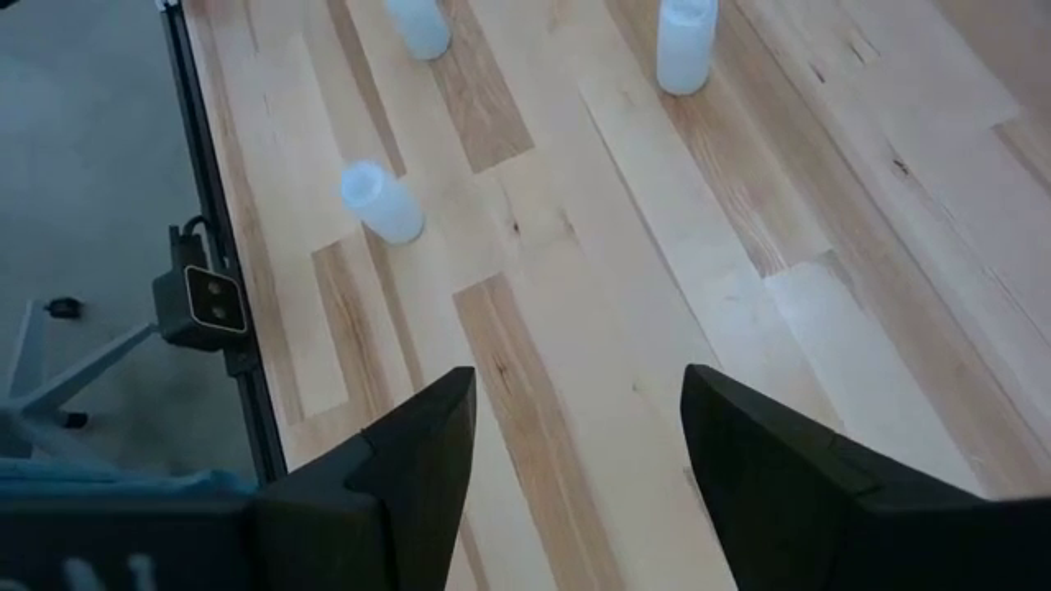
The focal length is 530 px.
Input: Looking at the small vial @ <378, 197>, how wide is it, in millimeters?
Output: That'd be about 34 mm.
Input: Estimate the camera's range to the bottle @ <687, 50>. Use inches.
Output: I'd say 12.3 in.
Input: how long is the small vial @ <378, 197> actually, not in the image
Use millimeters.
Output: close to 63 mm
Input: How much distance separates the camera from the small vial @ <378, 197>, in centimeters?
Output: About 31.3 cm.
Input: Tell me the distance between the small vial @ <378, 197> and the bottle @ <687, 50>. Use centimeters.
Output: Roughly 20.2 cm in a straight line.
